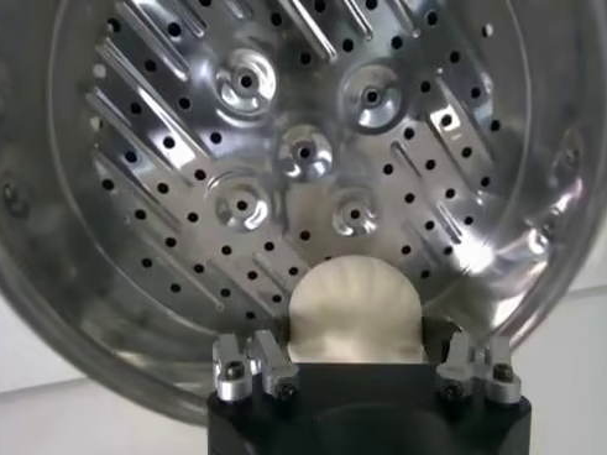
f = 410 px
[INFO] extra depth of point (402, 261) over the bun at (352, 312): 1.6 inches
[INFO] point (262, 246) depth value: 10.7 inches
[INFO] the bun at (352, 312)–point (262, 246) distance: 3.0 inches
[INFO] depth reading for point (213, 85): 9.2 inches
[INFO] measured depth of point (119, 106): 9.3 inches
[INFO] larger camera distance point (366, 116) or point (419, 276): Point (419, 276)
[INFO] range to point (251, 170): 9.9 inches
